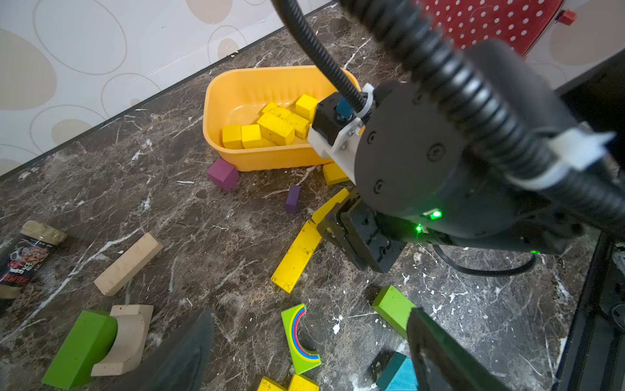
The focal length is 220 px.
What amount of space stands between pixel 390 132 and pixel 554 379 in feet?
1.218

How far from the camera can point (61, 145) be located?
0.382 metres

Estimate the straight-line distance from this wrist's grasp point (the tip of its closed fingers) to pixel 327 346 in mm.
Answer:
203

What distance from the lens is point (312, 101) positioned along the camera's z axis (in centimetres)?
38.8

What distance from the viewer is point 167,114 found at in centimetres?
40.2

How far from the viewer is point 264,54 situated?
1.613 feet

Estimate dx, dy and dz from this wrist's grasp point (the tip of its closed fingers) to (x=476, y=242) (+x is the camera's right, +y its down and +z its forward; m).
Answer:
(0.092, -0.025, 0.026)

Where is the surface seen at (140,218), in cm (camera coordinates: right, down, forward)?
(-24.4, 3.3, 31.6)

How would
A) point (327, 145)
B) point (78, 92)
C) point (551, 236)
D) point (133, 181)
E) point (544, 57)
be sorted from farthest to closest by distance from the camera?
point (544, 57) → point (78, 92) → point (133, 181) → point (327, 145) → point (551, 236)

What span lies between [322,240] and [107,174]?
0.348 m

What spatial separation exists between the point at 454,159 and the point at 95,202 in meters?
0.443

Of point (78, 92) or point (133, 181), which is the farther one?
point (78, 92)

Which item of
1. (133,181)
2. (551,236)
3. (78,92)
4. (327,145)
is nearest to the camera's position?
(551,236)

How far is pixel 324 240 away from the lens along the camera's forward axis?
0.315 m

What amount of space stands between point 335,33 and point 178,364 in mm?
639

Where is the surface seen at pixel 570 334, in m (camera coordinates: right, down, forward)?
(0.331, 0.167, 0.277)

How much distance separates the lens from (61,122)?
373 mm

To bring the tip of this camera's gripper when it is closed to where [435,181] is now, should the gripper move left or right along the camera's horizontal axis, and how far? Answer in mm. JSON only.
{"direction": "right", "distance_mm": 46}

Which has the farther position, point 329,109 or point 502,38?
point 502,38

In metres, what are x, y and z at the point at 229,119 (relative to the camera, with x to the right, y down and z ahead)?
(-0.143, -0.125, 0.390)

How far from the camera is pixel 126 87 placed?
412 mm

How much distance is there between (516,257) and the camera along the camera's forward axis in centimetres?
31.7

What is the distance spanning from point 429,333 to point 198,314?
87 mm

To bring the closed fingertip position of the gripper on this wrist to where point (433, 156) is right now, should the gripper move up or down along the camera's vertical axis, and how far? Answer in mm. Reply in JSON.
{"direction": "up", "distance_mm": 64}

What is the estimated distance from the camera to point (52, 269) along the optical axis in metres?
0.281

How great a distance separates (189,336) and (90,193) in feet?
1.263

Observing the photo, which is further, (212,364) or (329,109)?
(212,364)
